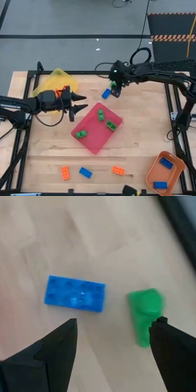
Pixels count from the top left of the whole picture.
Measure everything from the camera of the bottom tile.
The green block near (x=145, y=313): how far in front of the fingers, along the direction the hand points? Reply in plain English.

Measured along the approach axis, the fingertips are short of the green block near (x=145, y=313) by 7.0 cm.

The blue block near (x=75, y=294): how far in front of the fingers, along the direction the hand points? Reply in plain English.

Measured along the approach axis, the fingertips are short of the blue block near (x=75, y=294) by 8.2 cm.

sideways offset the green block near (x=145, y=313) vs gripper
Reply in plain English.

In the left-right direction, the green block near (x=145, y=313) is displaced from the claw by 4.2 cm right.

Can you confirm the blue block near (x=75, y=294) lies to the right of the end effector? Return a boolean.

False

